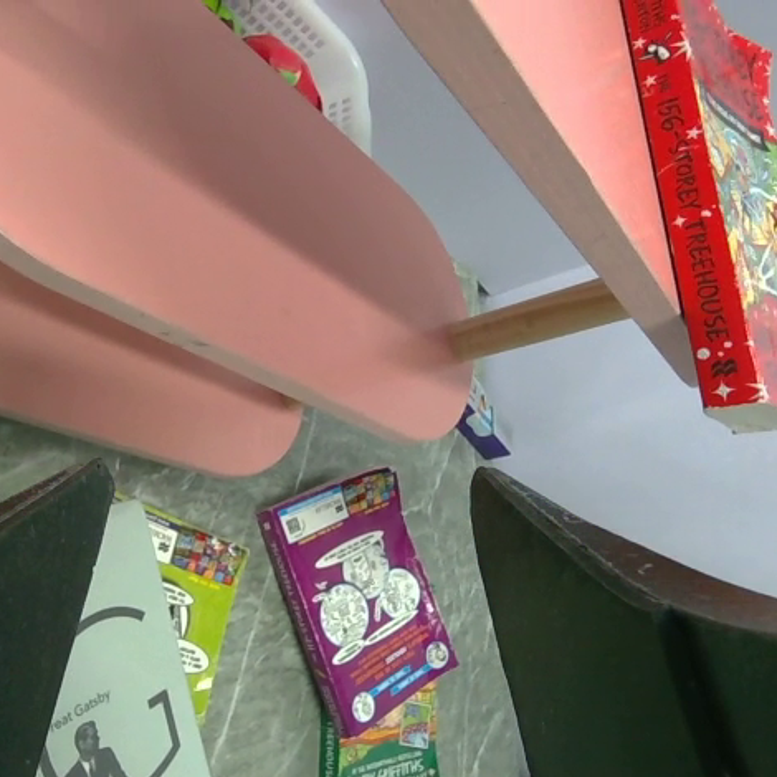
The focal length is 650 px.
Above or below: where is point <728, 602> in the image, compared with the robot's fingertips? below
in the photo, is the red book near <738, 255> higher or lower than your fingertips higher
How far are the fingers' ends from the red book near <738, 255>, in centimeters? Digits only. 20.2
